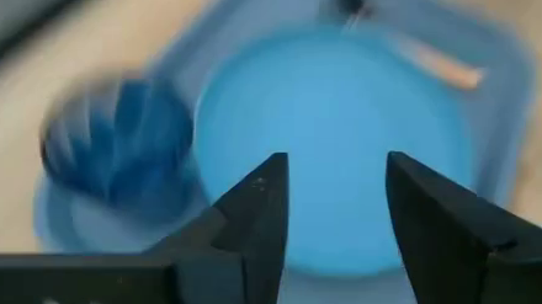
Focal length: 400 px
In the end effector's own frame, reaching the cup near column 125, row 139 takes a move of 119 mm left, 47 mm down and 125 mm forward.
